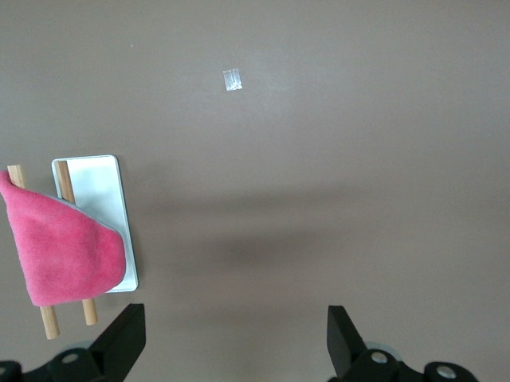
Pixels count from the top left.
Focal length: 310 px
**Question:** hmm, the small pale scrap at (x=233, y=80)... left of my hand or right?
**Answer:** left

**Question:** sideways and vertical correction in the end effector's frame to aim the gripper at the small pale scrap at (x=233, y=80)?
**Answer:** 2.8 centimetres to the left / 20.9 centimetres up

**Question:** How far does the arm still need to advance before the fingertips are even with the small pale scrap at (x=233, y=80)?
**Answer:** ~32.6 centimetres

